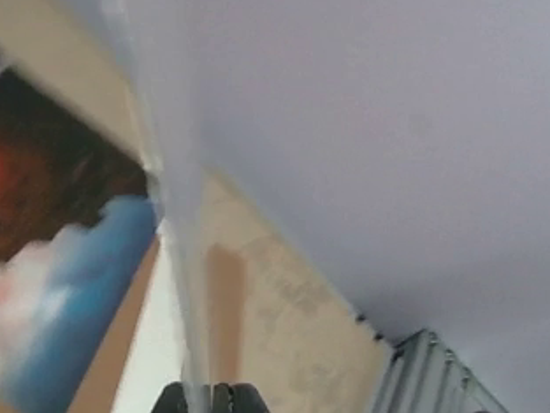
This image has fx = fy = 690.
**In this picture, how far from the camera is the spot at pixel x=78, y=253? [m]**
0.56 m

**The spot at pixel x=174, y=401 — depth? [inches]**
3 in

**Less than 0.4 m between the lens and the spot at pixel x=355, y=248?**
nope

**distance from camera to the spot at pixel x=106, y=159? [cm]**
65 cm

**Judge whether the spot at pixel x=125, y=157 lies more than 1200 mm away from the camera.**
nope

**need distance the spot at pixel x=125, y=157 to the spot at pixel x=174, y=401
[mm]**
605 mm

